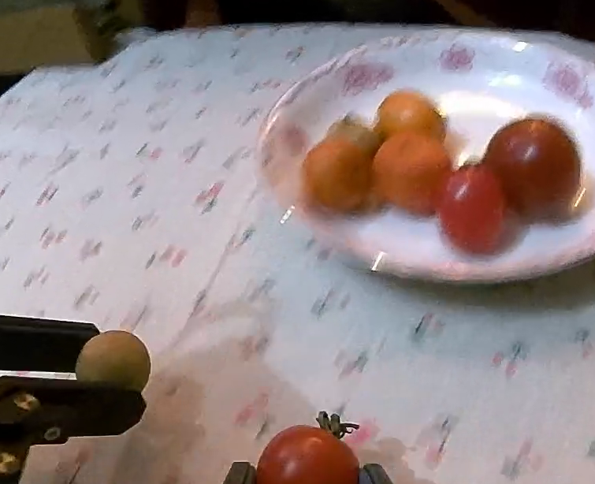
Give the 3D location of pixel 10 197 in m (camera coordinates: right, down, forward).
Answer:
(-0.179, -0.033, 0.336)

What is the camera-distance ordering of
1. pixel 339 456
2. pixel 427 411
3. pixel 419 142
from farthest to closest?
1. pixel 419 142
2. pixel 427 411
3. pixel 339 456

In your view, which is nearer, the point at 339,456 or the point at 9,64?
the point at 339,456

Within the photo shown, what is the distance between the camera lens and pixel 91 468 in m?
0.196

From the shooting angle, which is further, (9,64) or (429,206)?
(9,64)

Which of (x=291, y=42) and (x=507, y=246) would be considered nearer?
(x=507, y=246)

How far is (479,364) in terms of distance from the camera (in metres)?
0.196

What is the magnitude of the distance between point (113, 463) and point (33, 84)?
0.374 m

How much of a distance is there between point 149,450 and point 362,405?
3.11 inches

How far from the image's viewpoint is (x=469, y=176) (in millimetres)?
215

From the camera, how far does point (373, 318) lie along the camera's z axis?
22.1cm

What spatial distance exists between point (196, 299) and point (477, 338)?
0.385 feet

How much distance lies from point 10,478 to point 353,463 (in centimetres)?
8.6

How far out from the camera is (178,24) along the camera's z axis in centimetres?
48.7

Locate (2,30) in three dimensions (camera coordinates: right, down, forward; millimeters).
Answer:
(-266, -203, 463)

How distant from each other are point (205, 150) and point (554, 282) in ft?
0.652

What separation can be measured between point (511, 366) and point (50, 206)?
0.260 m

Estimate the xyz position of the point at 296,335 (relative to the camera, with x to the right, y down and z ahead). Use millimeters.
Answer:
(0, 36, 223)

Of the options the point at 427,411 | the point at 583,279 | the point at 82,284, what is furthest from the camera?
the point at 82,284

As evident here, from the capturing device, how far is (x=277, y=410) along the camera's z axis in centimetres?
20.0

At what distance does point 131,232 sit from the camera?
28.8cm

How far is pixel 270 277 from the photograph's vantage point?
24.7 centimetres

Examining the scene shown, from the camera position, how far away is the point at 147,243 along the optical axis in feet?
0.918
